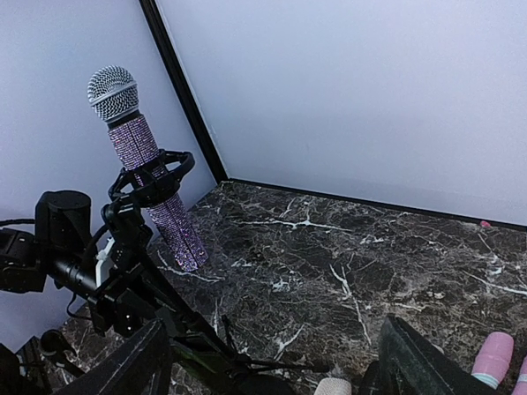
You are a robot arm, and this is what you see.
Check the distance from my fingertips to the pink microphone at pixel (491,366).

Measured from the fingertips, the pink microphone at pixel (491,366) is 32.4 centimeters away.

